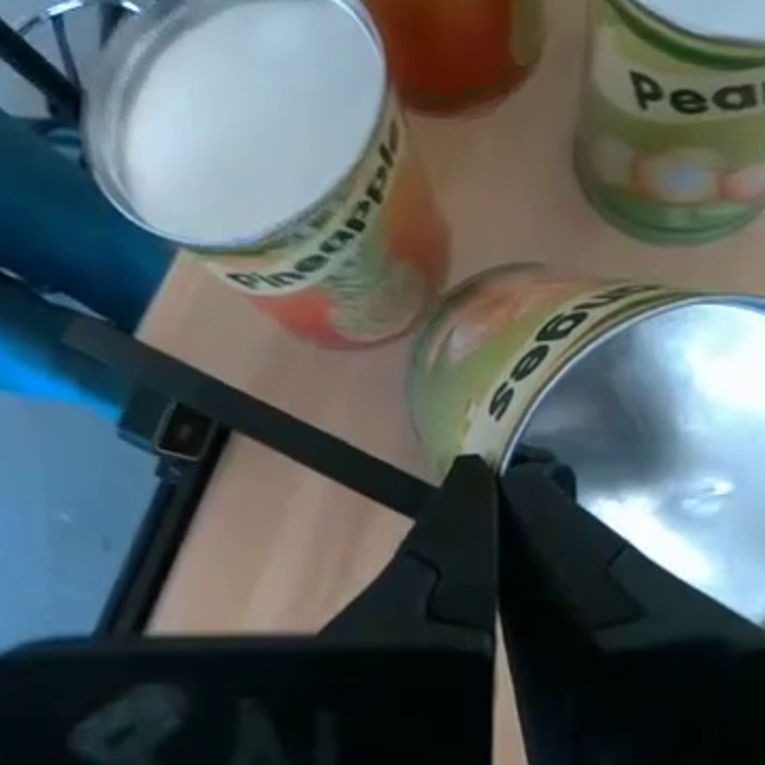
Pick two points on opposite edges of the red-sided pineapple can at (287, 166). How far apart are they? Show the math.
True span ≈ 6.3 cm
Edge pixels: (136, 221), (404, 124)
Span in pixels = √((404 − 136)² + (221 − 124)²) = 285 px
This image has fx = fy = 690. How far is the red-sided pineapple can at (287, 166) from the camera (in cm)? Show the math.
Distance from the camera = focal length × true span ÷ span in pixels = 690 × 6.3 ÷ 285 = 15.3 cm
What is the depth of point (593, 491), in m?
0.130
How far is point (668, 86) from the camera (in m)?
0.148
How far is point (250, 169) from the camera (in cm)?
14.3
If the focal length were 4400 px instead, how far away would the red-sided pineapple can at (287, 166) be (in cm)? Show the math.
Distance from the camera = focal length × true span ÷ span in pixels = 4400 × 6.3 ÷ 285 = 97.3 cm
